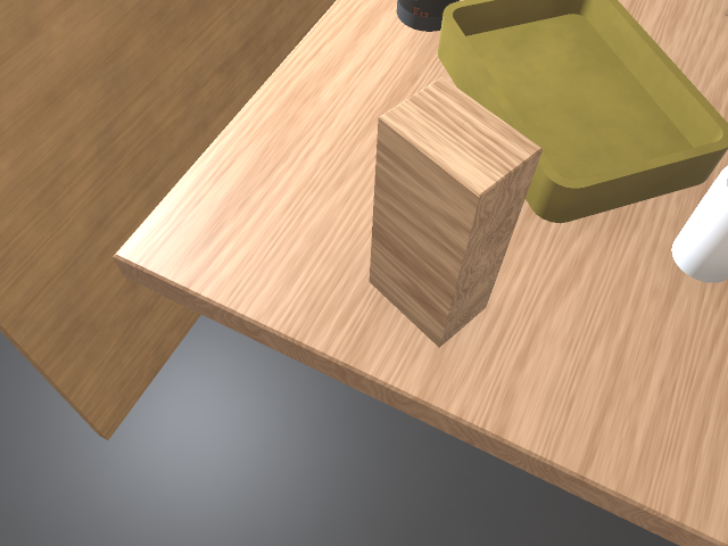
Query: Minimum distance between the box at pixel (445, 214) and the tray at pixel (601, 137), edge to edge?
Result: 87 mm
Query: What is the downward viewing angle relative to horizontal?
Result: 57 deg
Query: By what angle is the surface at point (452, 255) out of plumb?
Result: 0 deg
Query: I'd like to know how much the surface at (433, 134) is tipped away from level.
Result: 0 deg
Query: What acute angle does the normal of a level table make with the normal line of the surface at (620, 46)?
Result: 90 deg
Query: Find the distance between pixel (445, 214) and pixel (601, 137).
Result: 253 mm
